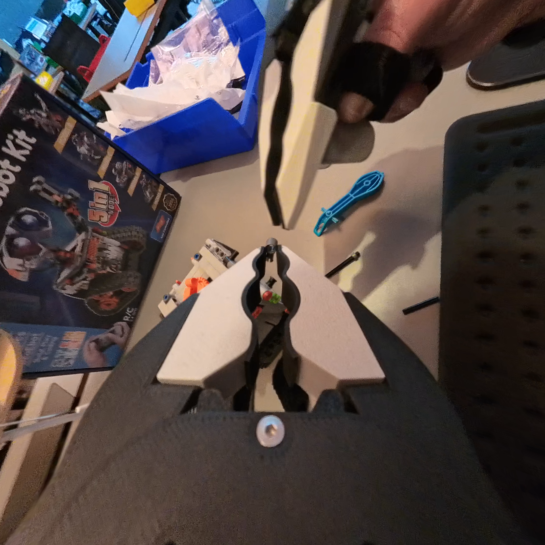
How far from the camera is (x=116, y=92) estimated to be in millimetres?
343

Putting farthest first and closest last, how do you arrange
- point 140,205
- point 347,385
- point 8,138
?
point 140,205 > point 8,138 > point 347,385

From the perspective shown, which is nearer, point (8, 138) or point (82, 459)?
point (82, 459)

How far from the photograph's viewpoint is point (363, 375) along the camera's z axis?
6.4cm

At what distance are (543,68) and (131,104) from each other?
1.567 ft

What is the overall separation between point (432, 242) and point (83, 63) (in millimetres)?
3395

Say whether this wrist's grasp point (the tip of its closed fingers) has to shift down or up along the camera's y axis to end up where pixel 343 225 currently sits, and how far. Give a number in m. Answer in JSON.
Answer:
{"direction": "up", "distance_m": 0.040}

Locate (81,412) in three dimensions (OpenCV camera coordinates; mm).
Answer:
(-240, 176, 287)

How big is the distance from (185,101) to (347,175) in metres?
0.26

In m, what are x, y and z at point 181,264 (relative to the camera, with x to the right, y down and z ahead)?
(-0.150, -0.014, 0.377)

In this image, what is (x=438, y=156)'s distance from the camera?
0.24 meters

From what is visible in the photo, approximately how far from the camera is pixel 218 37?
382 millimetres

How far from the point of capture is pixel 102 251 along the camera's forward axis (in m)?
0.33

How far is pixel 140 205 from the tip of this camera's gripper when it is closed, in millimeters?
315

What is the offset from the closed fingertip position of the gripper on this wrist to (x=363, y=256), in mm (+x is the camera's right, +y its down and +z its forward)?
(98, -2, 96)

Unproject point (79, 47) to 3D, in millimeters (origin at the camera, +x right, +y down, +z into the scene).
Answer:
(-1838, -2149, 2182)

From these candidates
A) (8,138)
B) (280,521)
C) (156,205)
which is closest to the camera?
(280,521)

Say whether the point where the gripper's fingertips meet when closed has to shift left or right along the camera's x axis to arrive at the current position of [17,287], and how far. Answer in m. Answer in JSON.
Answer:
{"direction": "left", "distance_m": 0.290}

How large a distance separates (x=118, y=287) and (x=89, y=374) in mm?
179

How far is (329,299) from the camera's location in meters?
0.09

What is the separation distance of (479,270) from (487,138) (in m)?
0.13

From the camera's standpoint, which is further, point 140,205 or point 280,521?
point 140,205

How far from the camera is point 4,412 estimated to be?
0.19 meters

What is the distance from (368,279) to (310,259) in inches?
2.73

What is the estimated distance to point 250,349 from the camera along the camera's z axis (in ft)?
0.23

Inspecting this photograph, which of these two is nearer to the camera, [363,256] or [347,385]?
[347,385]

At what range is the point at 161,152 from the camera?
417 millimetres
